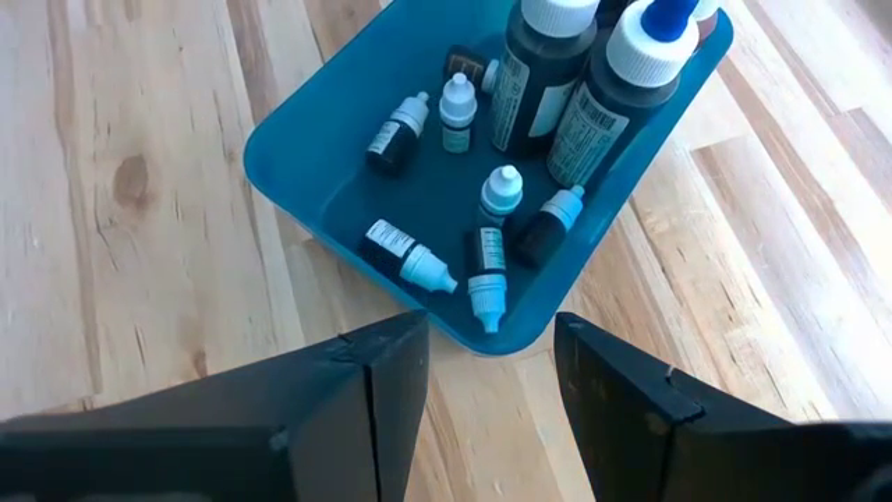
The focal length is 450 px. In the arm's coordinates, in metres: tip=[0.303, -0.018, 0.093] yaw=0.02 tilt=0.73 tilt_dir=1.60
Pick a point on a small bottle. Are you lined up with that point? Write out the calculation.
Small bottle: pixel (392, 251)
Spot straight below the gripper: (480, 374)
Gap right in the picture ≈ -0.039 m
Gap up in the picture ≈ 0.051 m
Picture right, in the arm's axes = (cos(yaw), sin(yaw)) = (cos(0.02), sin(0.02)) = (1.000, 0.020)
Picture up, in the arm's axes = (-sin(yaw), cos(yaw)) = (-0.020, 1.000)
Move = gap right × picture right + gap up × picture up = -0.039 × (1.000, 0.020) + 0.051 × (-0.020, 1.000) = (-0.040, 0.050) m
Goal = tip + move = (0.303, -0.018) + (-0.040, 0.050) = (0.263, 0.032) m
Distance to move = √((-0.040)² + 0.050²) = 0.064 m
Lined up (within 0.02 m)? 0.064 ≥ 0.02, so no
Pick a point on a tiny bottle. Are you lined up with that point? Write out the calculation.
Tiny bottle: pixel (460, 98)
Spot straight below the gripper: (480, 374)
Gap right in the picture ≈ -0.009 m
Gap up in the picture ≈ 0.116 m
Picture right, in the arm's axes = (cos(yaw), sin(yaw)) = (cos(0.02), sin(0.02)) = (1.000, 0.020)
Picture up, in the arm's axes = (-sin(yaw), cos(yaw)) = (-0.020, 1.000)
Move = gap right × picture right + gap up × picture up = -0.009 × (1.000, 0.020) + 0.116 × (-0.020, 1.000) = (-0.011, 0.116) m
Goal = tip + move = (0.303, -0.018) + (-0.011, 0.116) = (0.292, 0.098) m
Distance to move = √((-0.011)² + 0.116²) = 0.117 m
Lined up (within 0.02 m)? 0.117 ≥ 0.02, so no
